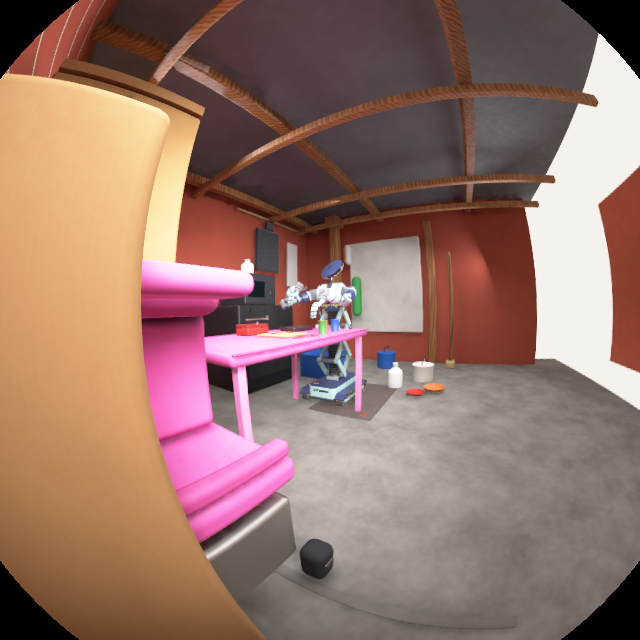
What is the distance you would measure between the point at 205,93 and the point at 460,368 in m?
4.83

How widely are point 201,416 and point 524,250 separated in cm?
475.9

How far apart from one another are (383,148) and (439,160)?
2.720ft

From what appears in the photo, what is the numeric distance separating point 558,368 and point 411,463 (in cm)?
347.6

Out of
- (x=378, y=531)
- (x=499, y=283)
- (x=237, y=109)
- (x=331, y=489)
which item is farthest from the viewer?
(x=499, y=283)

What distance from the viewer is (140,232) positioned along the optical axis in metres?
0.18

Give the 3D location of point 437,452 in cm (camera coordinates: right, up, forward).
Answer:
(78.3, -88.3, 130.9)

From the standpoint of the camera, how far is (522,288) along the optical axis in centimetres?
305.1

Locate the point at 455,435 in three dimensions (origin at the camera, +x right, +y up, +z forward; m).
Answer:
(1.023, -0.872, 1.479)

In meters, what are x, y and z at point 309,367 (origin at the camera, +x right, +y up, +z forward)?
(-0.151, -0.681, 3.414)

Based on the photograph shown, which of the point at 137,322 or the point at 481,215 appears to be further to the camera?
the point at 481,215

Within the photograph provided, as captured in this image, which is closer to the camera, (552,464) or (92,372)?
(92,372)

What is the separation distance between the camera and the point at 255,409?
2221mm

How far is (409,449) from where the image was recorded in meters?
1.41

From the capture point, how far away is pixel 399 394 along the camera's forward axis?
2537 mm

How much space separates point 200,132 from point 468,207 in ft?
12.98

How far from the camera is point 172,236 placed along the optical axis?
815 millimetres

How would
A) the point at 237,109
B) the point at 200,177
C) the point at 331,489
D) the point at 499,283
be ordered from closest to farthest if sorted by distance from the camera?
the point at 331,489, the point at 237,109, the point at 200,177, the point at 499,283

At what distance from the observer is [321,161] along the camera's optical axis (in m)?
2.38

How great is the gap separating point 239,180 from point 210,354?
317.8 cm

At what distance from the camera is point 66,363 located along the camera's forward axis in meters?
0.12

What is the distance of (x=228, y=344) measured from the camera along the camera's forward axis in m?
1.25

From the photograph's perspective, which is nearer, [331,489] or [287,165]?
[331,489]
